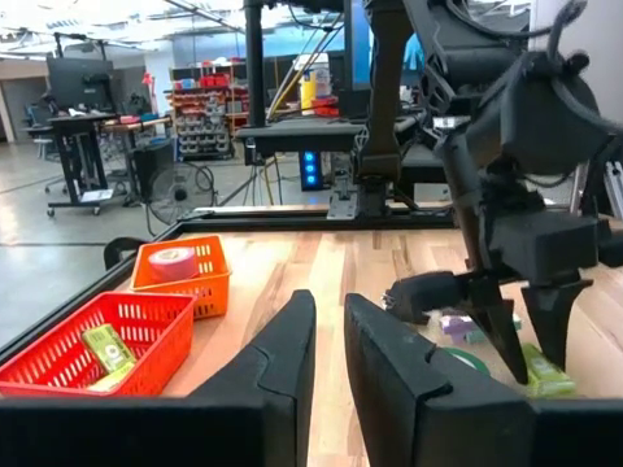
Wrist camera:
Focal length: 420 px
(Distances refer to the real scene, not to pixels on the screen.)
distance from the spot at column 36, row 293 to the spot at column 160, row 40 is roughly 3372 millimeters
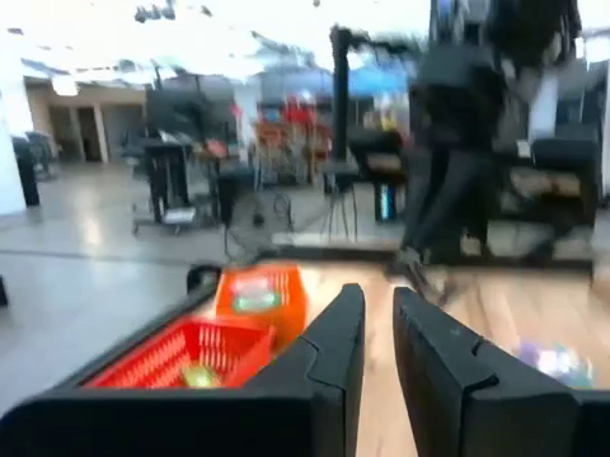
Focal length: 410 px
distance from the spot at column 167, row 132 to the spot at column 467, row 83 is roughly 3979 millimeters
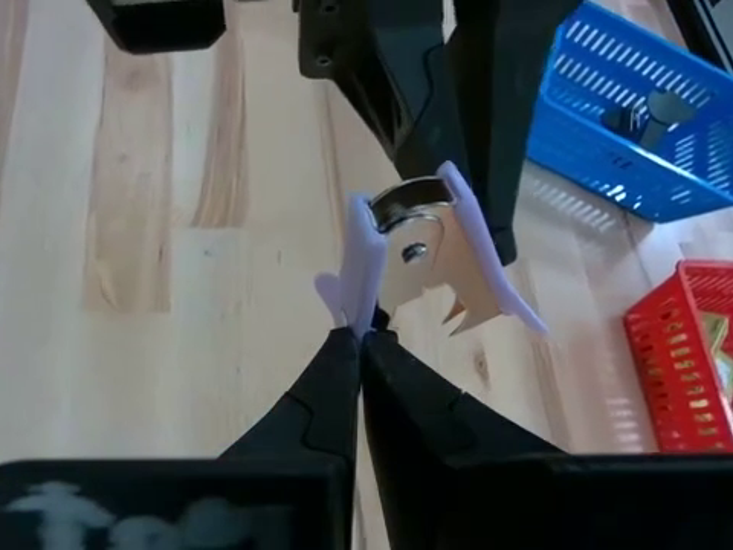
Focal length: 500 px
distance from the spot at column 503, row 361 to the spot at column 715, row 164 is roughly 215 millimeters
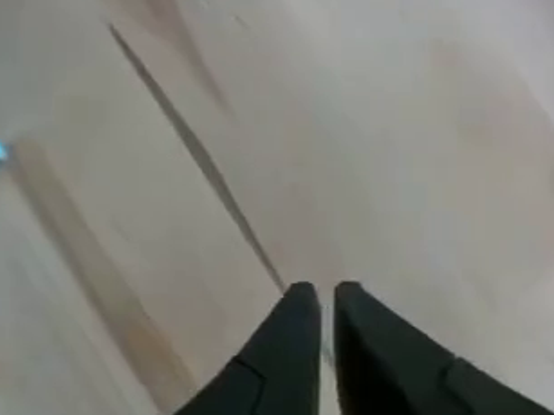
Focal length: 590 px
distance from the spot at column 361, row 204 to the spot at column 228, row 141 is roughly 40 millimeters
